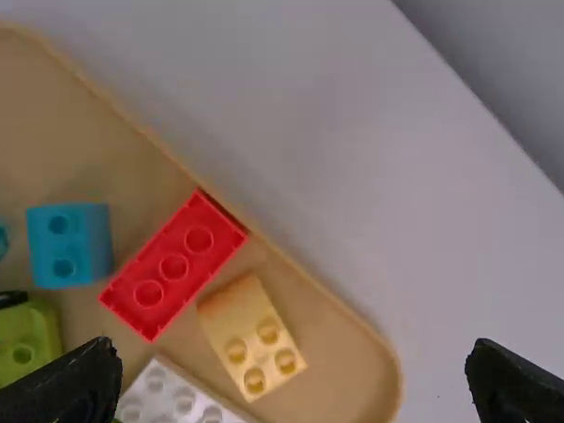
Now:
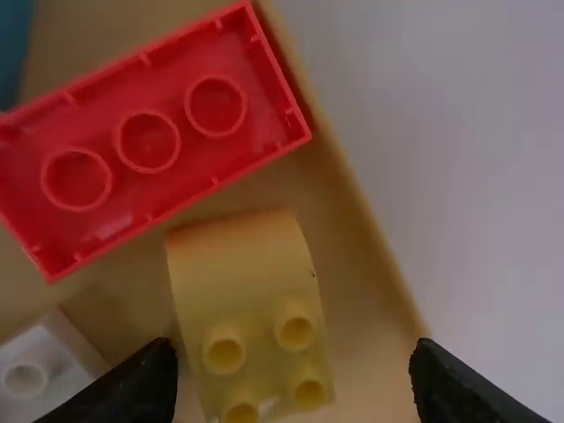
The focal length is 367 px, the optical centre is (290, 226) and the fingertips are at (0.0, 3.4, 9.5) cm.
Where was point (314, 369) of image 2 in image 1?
[288, 353]
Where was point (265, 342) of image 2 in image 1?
[258, 346]
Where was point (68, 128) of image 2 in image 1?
[139, 273]
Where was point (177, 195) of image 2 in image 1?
[194, 286]
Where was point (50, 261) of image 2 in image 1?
[147, 334]
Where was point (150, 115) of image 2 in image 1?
[171, 255]
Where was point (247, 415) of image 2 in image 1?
[259, 385]
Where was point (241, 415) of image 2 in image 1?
[255, 386]
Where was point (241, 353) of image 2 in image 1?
[247, 353]
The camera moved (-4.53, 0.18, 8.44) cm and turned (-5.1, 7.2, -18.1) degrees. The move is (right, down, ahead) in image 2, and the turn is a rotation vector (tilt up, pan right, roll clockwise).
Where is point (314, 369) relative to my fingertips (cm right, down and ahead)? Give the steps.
Same point in image 1: (288, 353)
Lens distortion: small
With the camera's turn undone = (288, 353) rotated by (5.1, -7.2, 18.1) degrees = (209, 306)
Shift in x = 209 - 314 = -105 px
Pixels from centre = 209 - 290 = -81 px
Depth = (focal length * move right - pixels from centre * move ahead) / shift = (367 * (-4.53) - (-81) * 8.44) / (-105) = (-1662.51 - (-683.64)) / (-105) = -978.87 / (-105) = 9.3 cm
Right of the camera = (x - centre x) * depth / focal length = (314 - 290) * 9.3 / 367 = 0.6 cm
Down from the camera = (y - centre y) * depth / focal length = (369 - 226) * 9.3 / 367 = 3.6 cm
From the fingertips = (right, down, depth) - fingertips = (0.6, 3.6, 9.3) - (0.0, 3.4, 9.5) = (0.6, 0.2, -0.2) cm
Would the fingertips close on that exact spot? yes
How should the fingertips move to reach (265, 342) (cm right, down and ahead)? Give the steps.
Same point in image 1: (258, 346)
Lens distortion: small
With the camera's turn undone = (258, 346) rotated by (5.1, -7.2, 18.1) degrees = (182, 291)
Shift in x = 182 - 265 = -83 px
Pixels from centre = 182 - 290 = -108 px
Depth = (focal length * move right - pixels from centre * move ahead) / shift = (367 * (-4.53) - (-108) * 8.44) / (-83) = (-1662.51 - (-911.52)) / (-83) = -750.99 / (-83) = 9.0 cm
Right of the camera = (x - centre x) * depth / focal length = (265 - 290) * 9.0 / 367 = -0.6 cm
Down from the camera = (y - centre y) * depth / focal length = (342 - 226) * 9.0 / 367 = 2.8 cm
From the fingertips = (right, down, depth) - fingertips = (-0.6, 2.8, 9.0) - (0.0, 3.4, 9.5) = (-0.6, -0.6, -0.5) cm
Would the fingertips close on that exact spot? yes
